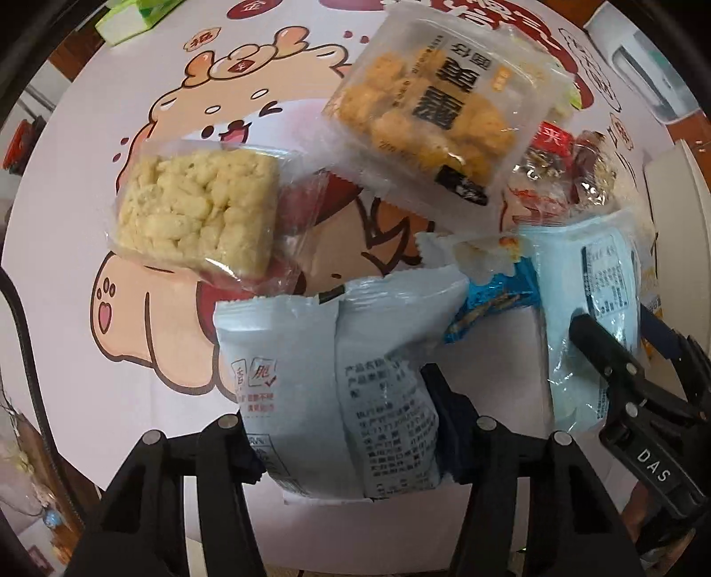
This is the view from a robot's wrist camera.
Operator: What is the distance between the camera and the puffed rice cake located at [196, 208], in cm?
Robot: 9.5 cm
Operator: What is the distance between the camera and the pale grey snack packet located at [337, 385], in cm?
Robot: 7.0 cm
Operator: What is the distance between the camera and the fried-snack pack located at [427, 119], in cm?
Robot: 8.7 cm
